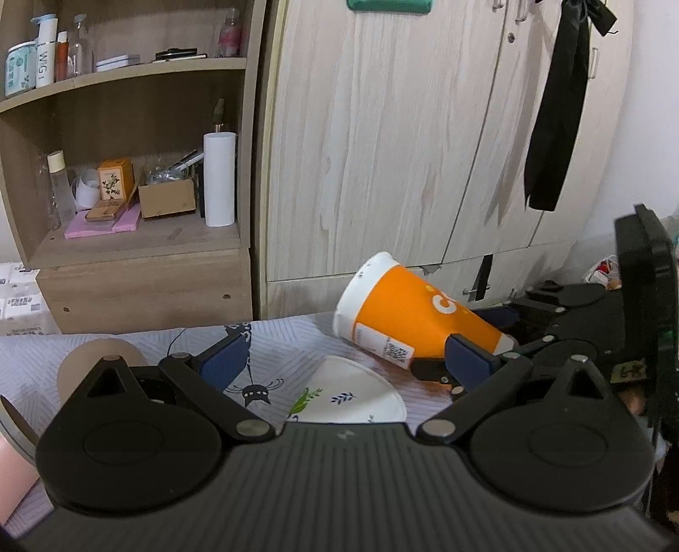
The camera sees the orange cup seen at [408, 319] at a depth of 22.6 centimeters.
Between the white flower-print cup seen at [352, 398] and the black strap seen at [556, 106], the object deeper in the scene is the black strap.
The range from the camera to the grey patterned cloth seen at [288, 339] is 28.0 centimeters.
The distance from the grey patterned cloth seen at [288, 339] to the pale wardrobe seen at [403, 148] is 36.3 centimeters.
